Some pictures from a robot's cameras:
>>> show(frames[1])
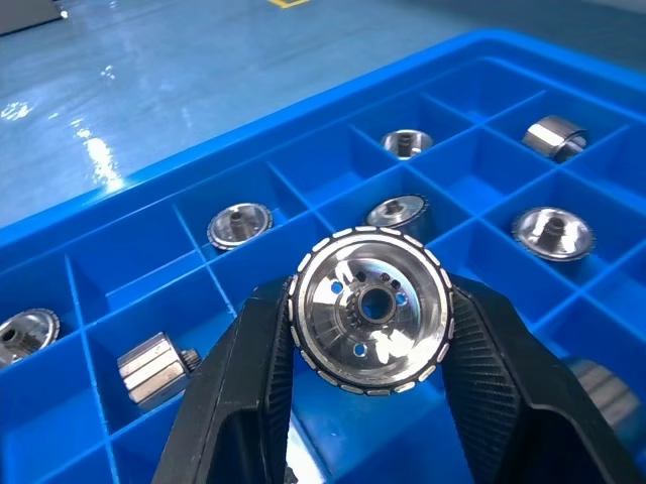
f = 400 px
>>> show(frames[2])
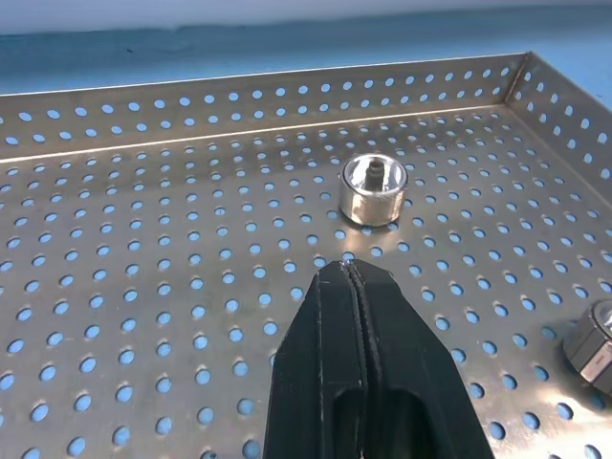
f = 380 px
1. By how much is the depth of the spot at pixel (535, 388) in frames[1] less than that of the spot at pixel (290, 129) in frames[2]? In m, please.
0.217m.
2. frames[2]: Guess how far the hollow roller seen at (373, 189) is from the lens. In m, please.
About 0.207m.
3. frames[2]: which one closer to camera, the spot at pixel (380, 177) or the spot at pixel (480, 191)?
The spot at pixel (380, 177).
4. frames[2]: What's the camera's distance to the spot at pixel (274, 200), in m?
About 0.236m.
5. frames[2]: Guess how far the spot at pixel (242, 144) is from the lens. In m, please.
About 0.268m.
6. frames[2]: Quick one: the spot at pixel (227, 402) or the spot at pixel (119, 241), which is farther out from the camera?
The spot at pixel (119, 241).
